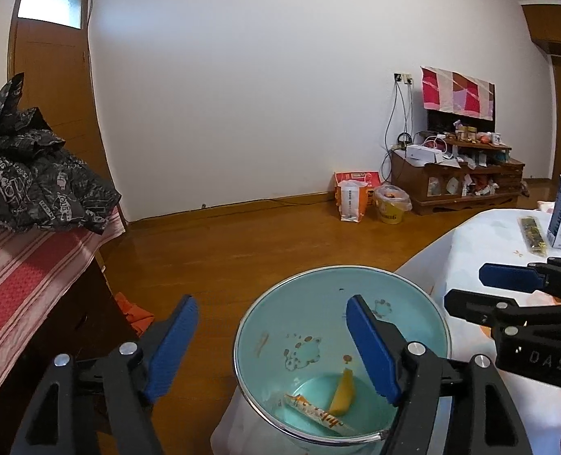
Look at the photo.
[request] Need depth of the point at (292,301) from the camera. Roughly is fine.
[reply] ~0.3 meters
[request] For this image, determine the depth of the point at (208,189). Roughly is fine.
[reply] ~2.0 meters
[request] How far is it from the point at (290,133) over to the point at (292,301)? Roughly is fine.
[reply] ~1.7 meters
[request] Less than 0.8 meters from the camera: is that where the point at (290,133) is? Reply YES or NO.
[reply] NO
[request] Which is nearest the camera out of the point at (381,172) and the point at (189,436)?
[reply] The point at (189,436)
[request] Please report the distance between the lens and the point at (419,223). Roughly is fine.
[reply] ~1.6 meters
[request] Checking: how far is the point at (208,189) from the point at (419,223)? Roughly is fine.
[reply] ~1.7 meters
